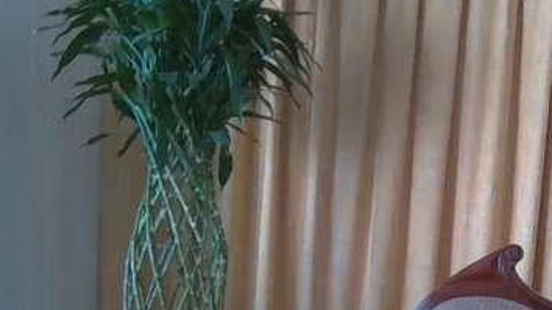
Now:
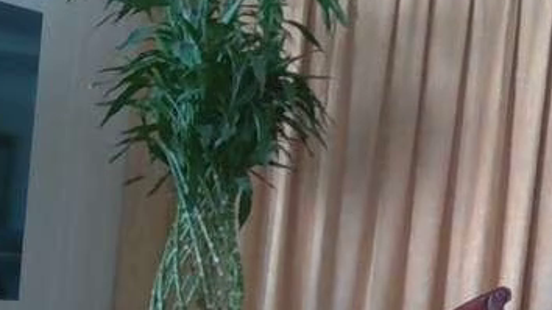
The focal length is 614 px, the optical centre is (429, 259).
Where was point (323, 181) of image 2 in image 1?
[314, 134]
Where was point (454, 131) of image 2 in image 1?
[456, 72]
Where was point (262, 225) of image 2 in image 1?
[250, 184]
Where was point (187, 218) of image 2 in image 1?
[159, 180]
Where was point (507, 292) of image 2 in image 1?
[518, 250]
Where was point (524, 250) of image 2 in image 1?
[537, 202]
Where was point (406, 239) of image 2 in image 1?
[407, 194]
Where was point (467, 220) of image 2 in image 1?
[473, 171]
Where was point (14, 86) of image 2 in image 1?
out of view
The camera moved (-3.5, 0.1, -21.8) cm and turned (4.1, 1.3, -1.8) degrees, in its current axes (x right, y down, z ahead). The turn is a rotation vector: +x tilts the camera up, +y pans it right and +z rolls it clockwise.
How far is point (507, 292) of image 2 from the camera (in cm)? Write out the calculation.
Match in image 1: (518, 250)
Lens distortion: small
With the camera's turn undone = (518, 250) rotated by (-4.1, -1.3, 1.8) degrees = (504, 297)
Parallax in y = 297 − 292 = 5 px, too small to triangulate
Depth by eye ≈ 204.8 cm
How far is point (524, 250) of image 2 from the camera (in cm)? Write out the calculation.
Match in image 1: (537, 202)
Lens distortion: small
With the camera's turn undone = (537, 202) rotated by (-4.1, -1.3, 1.8) degrees = (523, 249)
Parallax in x = 523 − 524 = -1 px, too small to triangulate
Depth by eye ≈ 253.9 cm
